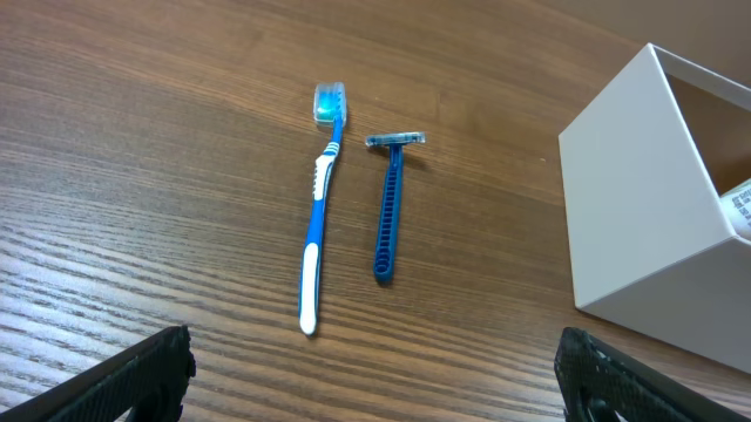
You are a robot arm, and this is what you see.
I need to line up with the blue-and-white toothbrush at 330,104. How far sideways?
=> left: 3.4 cm
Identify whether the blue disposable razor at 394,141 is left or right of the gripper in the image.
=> right
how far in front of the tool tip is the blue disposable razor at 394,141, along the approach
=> 20.0 cm
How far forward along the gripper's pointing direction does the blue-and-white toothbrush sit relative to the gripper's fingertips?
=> 21.7 cm
